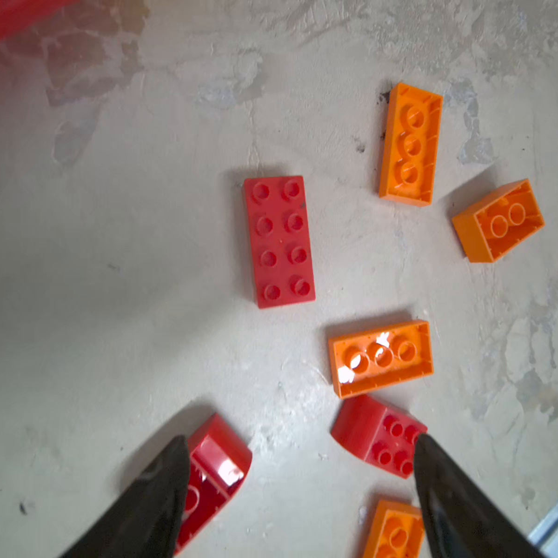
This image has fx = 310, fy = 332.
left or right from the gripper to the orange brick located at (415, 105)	Right
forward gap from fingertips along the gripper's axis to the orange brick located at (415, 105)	6 inches
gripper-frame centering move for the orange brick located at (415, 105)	3 inches right, then 3 inches up
